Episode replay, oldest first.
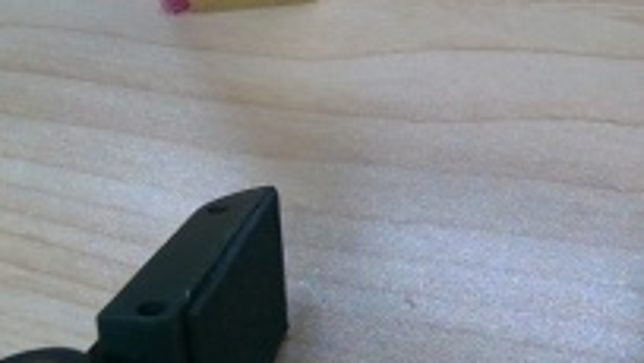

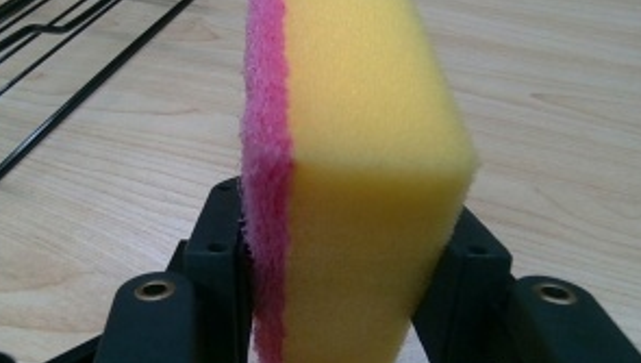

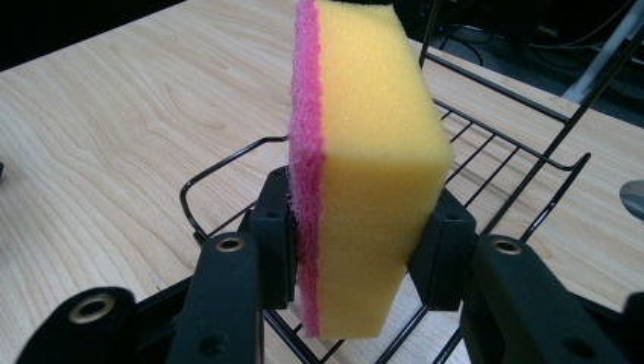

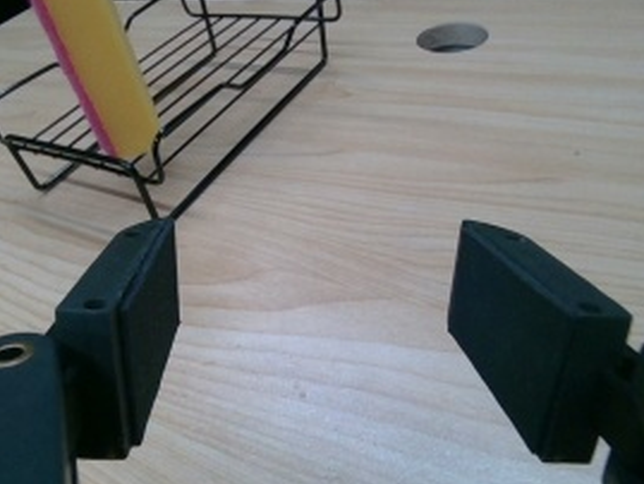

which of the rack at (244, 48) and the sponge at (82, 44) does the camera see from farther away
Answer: That's the rack.
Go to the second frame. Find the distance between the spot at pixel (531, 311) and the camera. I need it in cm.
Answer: About 6.8 centimetres.
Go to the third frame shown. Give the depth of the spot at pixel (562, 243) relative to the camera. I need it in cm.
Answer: Somewhere near 21.4 centimetres.
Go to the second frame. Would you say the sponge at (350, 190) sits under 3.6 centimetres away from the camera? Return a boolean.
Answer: False
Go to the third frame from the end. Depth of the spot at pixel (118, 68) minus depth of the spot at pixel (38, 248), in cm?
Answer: Something like 7.7 centimetres.
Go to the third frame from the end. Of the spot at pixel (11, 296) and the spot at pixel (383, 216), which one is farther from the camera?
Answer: My answer is the spot at pixel (11, 296).
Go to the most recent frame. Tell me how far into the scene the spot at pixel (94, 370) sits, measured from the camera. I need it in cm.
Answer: The depth is 6.8 centimetres.
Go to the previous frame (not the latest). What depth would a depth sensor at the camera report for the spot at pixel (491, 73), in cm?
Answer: 33.6 centimetres or so.
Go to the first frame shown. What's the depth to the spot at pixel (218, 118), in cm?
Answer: Close to 13.1 centimetres.
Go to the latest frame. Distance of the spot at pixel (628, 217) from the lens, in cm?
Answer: Roughly 24.0 centimetres from the viewpoint.
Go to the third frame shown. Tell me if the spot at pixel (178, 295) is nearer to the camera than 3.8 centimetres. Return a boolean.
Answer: False
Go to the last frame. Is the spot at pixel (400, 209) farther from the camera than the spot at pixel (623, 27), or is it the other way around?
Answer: Looks like the spot at pixel (623, 27).
